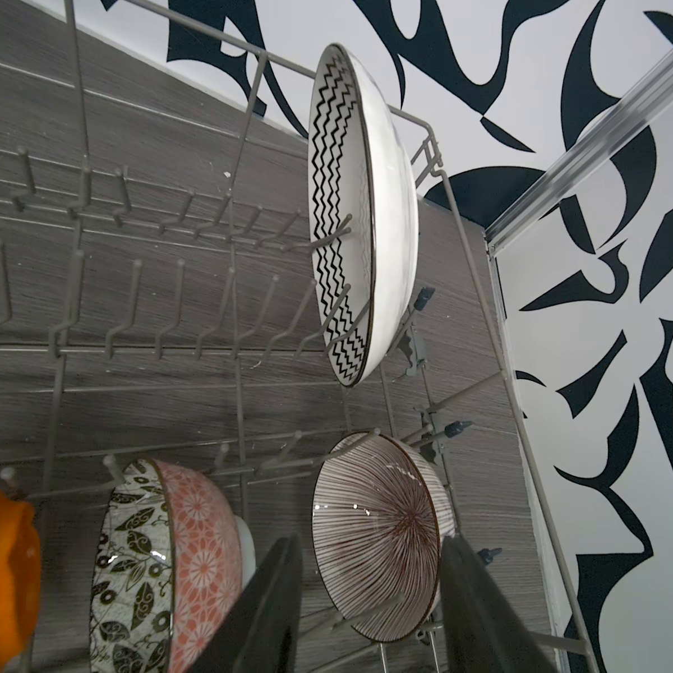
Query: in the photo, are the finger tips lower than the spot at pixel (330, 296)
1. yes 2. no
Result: 1
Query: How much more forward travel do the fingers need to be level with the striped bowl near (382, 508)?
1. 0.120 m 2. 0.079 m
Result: 1
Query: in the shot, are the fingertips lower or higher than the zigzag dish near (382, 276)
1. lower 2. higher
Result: 1
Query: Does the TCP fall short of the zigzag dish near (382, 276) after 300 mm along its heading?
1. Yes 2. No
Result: 2
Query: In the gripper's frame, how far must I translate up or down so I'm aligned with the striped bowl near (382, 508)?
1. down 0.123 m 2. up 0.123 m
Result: 1
